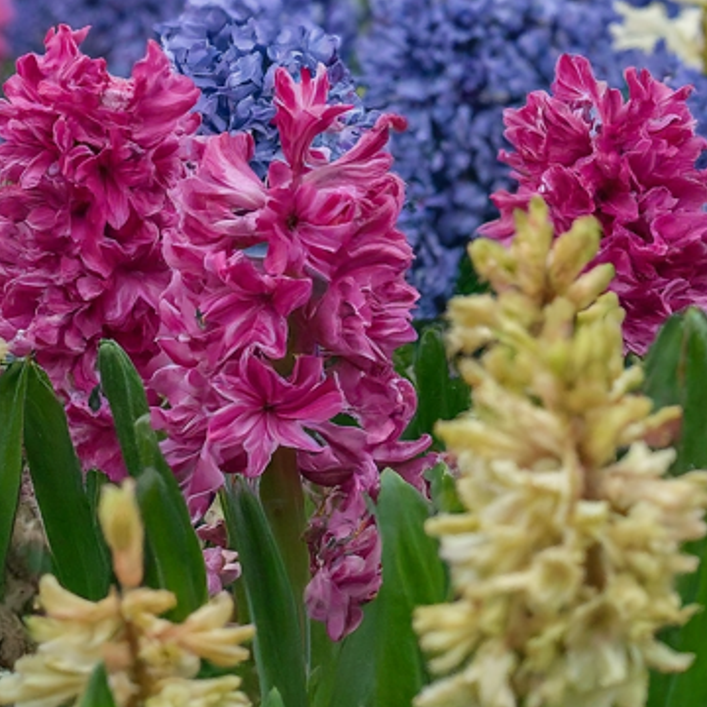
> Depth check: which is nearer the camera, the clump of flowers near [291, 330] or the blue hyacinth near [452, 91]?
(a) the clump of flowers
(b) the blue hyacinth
a
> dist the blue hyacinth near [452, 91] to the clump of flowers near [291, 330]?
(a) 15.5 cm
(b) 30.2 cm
b
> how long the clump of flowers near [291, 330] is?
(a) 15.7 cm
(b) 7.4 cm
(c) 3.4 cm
a
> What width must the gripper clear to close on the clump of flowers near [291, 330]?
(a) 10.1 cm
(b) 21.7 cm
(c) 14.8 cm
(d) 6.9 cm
d
